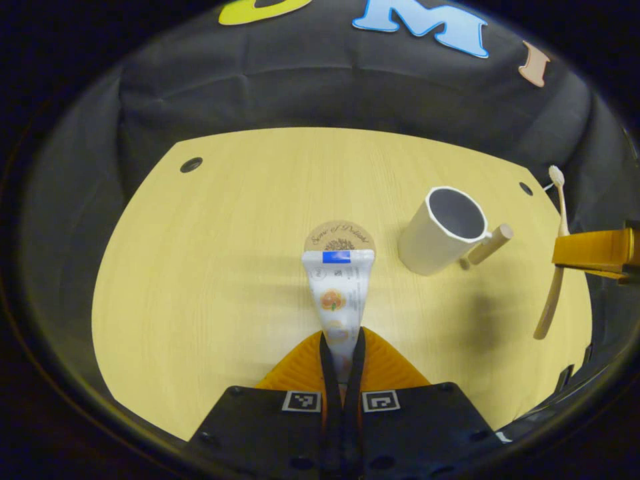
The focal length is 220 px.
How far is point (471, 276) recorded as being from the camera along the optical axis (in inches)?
10.68

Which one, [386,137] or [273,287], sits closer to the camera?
[273,287]

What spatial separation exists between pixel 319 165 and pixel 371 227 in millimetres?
203

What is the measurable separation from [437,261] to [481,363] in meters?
0.197

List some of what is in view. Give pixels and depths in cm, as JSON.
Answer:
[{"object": "toothpaste", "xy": [339, 287], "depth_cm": 13.4}, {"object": "coaster", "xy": [339, 237], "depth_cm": 31.3}, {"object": "desk", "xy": [215, 267], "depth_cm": 28.7}]

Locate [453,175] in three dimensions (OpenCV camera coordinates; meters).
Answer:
(0.326, -0.186, 0.424)

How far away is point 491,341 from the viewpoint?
0.204 m

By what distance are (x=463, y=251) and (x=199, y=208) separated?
43.4 centimetres

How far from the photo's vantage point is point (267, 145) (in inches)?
18.93

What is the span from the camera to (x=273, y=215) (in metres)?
0.343

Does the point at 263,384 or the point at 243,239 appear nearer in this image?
the point at 263,384

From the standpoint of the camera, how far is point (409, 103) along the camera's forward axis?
0.527 metres

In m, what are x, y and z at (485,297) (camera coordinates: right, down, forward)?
(0.258, 0.104, 0.248)

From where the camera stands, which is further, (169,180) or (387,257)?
(169,180)

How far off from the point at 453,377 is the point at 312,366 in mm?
238

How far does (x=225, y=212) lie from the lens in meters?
0.349

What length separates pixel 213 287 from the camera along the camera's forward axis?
10.60 inches

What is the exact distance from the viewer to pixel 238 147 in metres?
0.483
